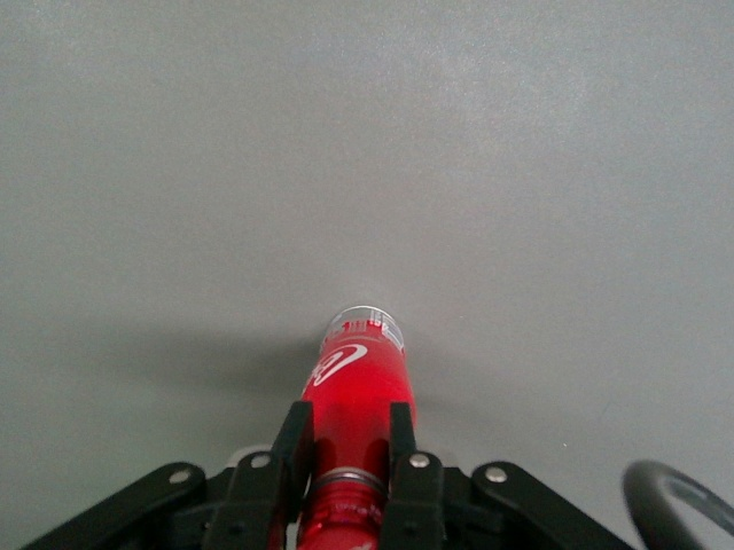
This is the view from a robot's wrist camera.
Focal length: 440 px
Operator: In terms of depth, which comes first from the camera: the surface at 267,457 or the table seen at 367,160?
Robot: The surface at 267,457, I think.
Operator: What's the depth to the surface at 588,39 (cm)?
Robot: Approximately 27 centimeters.
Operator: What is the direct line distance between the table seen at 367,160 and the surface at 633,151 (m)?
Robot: Best guess: 0.17 meters.
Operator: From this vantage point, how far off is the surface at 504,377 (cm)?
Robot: 30 centimeters or so.
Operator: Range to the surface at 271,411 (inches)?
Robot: Approximately 12 inches.
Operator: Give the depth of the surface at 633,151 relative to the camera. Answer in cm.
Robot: 28 centimeters, roughly.
